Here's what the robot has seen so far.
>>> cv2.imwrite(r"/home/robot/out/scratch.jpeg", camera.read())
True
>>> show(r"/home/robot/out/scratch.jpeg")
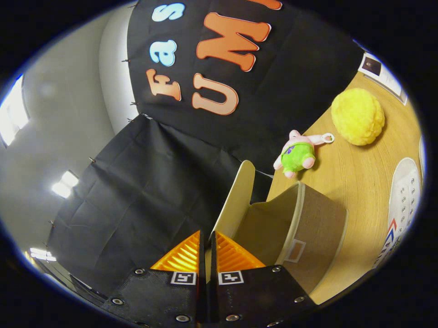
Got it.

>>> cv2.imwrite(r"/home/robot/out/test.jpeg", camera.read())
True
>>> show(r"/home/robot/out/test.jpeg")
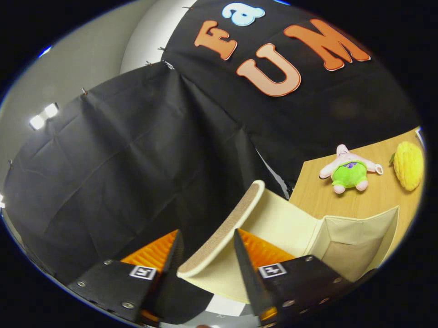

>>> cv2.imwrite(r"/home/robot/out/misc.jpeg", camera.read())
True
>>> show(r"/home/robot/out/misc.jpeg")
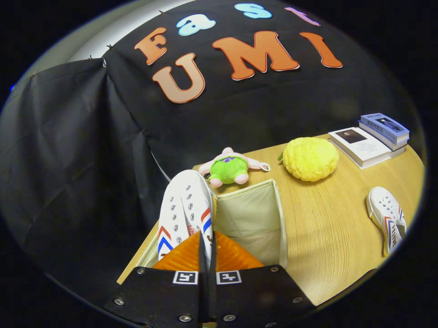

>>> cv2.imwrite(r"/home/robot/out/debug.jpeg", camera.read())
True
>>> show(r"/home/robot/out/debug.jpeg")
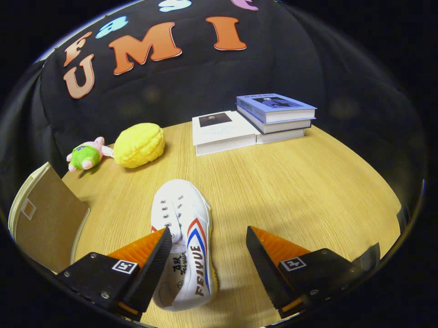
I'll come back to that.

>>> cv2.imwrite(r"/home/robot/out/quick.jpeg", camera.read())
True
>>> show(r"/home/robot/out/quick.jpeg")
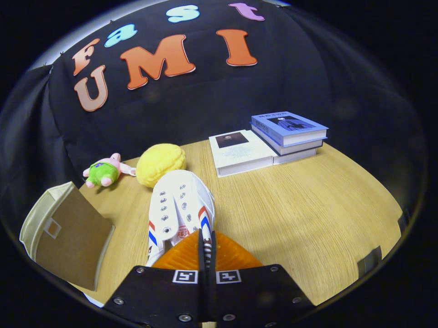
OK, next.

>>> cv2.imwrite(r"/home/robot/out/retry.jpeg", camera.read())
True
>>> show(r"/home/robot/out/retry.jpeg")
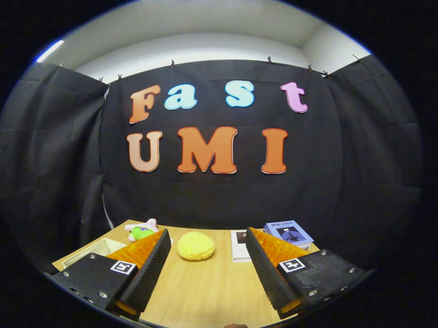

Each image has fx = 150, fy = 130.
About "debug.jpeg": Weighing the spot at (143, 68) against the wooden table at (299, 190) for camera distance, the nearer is the wooden table at (299, 190).
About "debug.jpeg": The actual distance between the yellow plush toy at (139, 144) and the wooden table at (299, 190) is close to 372 mm.
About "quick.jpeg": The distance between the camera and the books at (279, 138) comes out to 369 mm.
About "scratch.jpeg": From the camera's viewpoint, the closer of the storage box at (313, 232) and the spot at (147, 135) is the storage box at (313, 232).
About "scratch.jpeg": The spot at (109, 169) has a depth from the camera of 905 mm.
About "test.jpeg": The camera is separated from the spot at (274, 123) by 813 mm.
